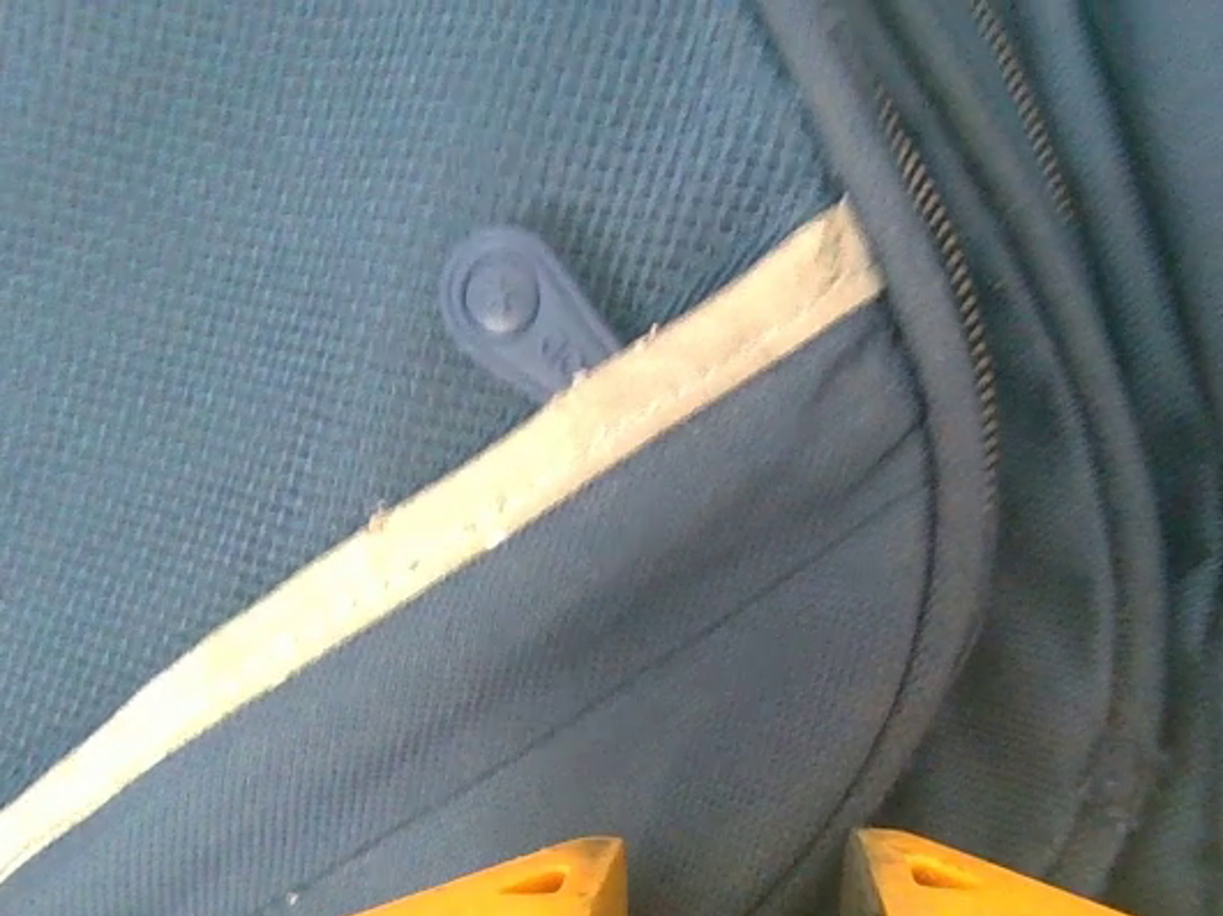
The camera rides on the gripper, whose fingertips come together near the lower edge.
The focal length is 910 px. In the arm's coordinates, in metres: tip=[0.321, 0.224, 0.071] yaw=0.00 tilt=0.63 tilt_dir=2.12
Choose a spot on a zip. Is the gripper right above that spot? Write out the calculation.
Zip: pixel (924, 208)
Where the gripper would land: (742, 873)
Gap right in the image ≈ 0.020 m
Gap up in the image ≈ 0.066 m
Image right, in the arm's axes = (cos(yaw), sin(yaw)) = (cos(0.00), sin(0.00)) = (1.000, 0.000)
Image up, in the arm's axes = (-sin(yaw), cos(yaw)) = (0.000, 1.000)
Move = gap right × image right + gap up × image up = 0.020 × (1.000, 0.000) + 0.066 × (0.000, 1.000) = (0.020, 0.066) m
Target = tip + move = (0.321, 0.224) + (0.020, 0.066) = (0.341, 0.290) m
Length of the move = √(0.020² + 0.066²) = 0.069 m
Lined up (within 0.02 m)? 0.069 ≥ 0.02, so no
